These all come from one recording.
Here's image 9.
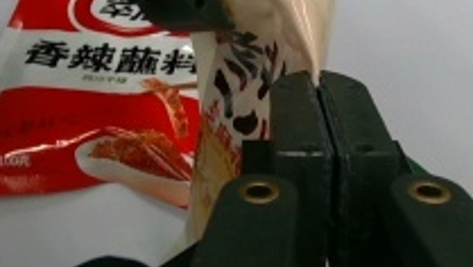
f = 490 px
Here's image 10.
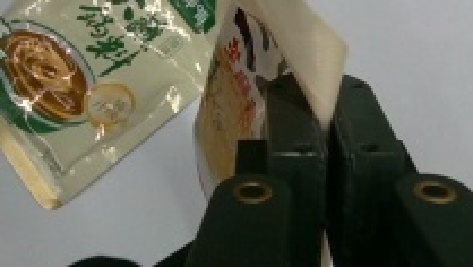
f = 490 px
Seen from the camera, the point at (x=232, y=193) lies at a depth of 0.07 m.
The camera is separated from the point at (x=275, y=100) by 0.09 m.
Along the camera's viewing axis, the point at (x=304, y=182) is 0.08 m out.
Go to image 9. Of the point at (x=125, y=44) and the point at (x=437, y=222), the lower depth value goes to the point at (x=437, y=222).
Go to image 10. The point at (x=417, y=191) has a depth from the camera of 0.07 m.
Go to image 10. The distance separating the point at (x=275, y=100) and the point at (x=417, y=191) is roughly 0.03 m.
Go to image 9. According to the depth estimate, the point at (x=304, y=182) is 0.08 m from the camera.
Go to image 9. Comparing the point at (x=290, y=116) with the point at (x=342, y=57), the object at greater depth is the point at (x=342, y=57).
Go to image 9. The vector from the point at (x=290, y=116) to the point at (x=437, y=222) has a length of 0.03 m.
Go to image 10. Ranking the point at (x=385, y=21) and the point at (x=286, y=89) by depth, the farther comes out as the point at (x=385, y=21).
